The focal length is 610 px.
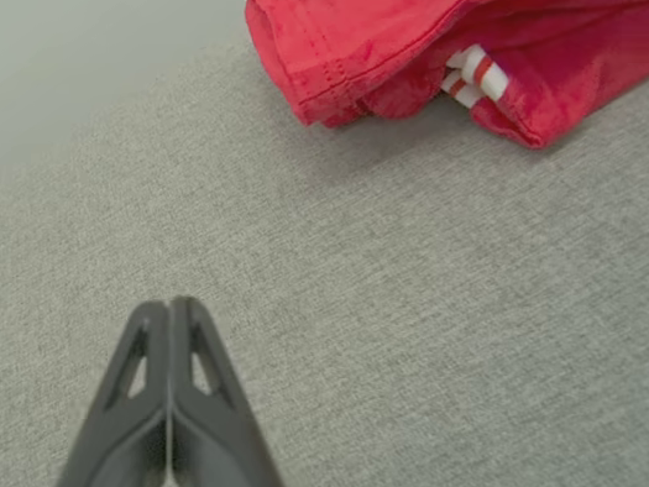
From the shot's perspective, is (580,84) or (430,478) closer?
(430,478)

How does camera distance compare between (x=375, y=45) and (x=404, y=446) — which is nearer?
(x=404, y=446)

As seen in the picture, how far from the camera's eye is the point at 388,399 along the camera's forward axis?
0.604 feet

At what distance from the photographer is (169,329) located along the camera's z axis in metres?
0.092

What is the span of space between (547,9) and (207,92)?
0.185 meters

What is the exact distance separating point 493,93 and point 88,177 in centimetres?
21.1

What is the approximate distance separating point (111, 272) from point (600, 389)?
0.180 metres

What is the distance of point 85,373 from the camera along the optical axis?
0.220m

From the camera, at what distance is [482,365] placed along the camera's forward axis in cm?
18.5

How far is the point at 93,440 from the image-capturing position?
0.070 meters

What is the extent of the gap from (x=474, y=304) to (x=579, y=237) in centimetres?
3.6

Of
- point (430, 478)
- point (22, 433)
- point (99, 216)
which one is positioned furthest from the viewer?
point (99, 216)

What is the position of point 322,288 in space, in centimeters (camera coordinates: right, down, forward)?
(-0.1, 1.6, 21.7)

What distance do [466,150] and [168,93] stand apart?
202 mm

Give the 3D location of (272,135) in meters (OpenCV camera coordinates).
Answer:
(-0.024, -0.050, 0.290)

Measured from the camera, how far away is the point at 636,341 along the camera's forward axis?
180 millimetres

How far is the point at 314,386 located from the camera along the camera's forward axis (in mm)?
192

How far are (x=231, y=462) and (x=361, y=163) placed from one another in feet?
0.636

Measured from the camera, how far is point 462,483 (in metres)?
0.165

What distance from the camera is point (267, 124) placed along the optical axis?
298mm

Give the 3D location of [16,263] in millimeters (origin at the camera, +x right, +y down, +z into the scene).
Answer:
(-156, 10, 288)

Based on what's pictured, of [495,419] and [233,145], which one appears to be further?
[233,145]

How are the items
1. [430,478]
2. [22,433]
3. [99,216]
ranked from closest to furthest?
[430,478], [22,433], [99,216]
